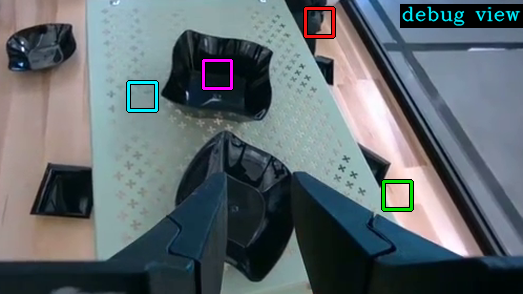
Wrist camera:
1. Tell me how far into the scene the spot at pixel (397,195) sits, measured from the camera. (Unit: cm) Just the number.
49
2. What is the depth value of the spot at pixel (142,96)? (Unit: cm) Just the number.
29
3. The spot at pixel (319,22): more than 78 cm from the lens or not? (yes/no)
No.
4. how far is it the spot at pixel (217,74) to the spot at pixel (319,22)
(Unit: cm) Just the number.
19
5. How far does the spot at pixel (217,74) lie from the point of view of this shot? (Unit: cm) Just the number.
32
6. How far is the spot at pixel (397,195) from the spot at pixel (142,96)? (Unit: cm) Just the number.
37
